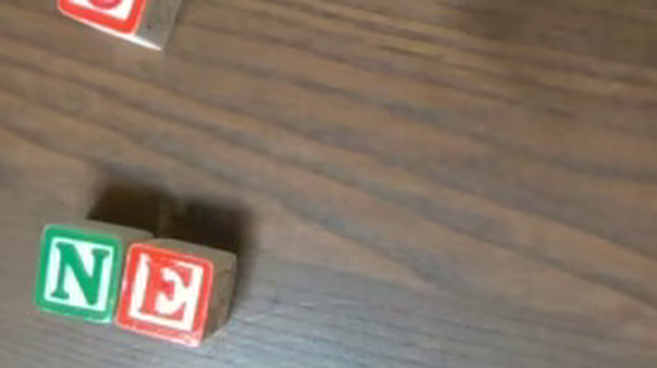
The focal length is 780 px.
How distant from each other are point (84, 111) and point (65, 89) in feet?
0.04

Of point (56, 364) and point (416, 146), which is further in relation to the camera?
point (56, 364)

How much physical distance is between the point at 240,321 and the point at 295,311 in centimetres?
2.1

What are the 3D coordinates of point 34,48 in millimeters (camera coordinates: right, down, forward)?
(-113, -52, 295)

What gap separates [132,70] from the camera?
29.0cm

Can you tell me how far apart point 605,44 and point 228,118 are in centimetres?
13.3

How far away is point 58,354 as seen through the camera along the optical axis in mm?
294

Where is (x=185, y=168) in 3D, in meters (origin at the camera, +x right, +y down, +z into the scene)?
(-0.053, -0.006, 0.286)

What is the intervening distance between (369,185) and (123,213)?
9.3 cm

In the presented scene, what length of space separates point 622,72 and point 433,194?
0.07m

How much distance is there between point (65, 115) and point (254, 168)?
7.7 cm

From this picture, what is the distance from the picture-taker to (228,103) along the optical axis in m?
0.28

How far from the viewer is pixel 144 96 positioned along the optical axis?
0.948 ft

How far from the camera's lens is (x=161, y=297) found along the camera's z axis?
0.26 m

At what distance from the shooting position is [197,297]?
0.835ft

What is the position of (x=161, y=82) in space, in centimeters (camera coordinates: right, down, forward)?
(-6.2, -3.8, 28.8)

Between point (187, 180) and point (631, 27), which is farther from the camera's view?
point (187, 180)

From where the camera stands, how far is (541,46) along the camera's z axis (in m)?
0.27

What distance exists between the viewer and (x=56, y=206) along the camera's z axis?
294mm

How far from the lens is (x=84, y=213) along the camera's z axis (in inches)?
11.50
